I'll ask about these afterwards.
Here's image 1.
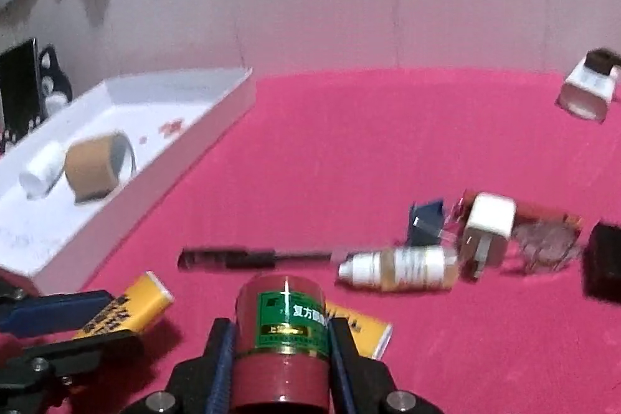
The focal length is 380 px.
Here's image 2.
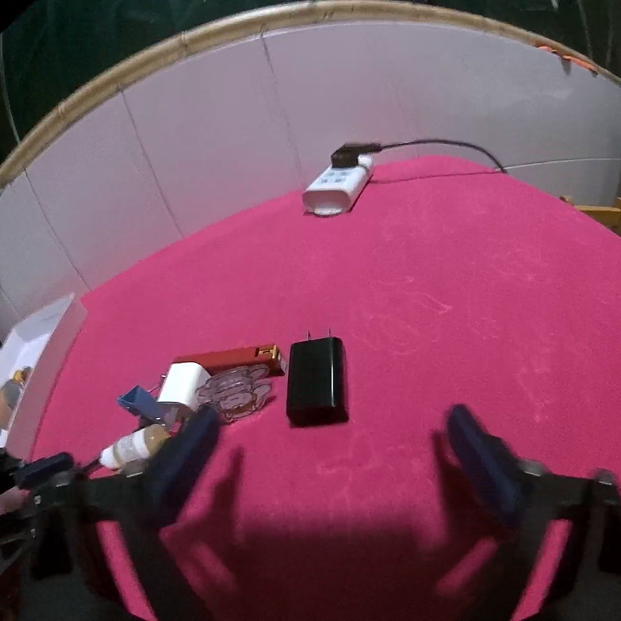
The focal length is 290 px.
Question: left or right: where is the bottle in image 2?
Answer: Left

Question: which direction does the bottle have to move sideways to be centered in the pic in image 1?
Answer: Left

